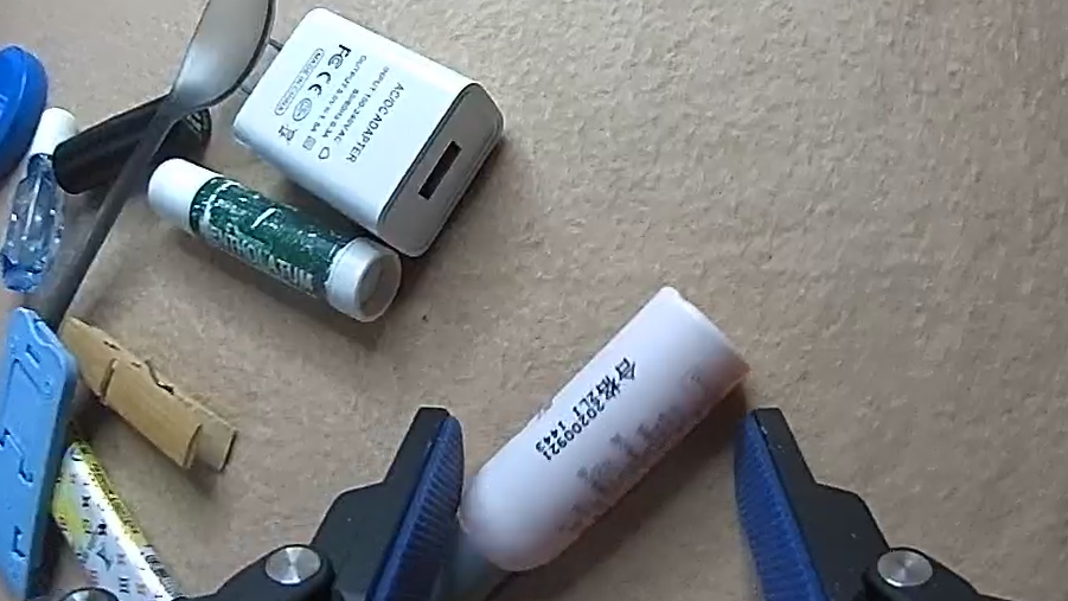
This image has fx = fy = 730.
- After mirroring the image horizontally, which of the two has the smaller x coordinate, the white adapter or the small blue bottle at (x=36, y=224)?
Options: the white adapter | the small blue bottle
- the white adapter
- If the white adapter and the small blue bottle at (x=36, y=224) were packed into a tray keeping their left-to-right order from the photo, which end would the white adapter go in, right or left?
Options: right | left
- right
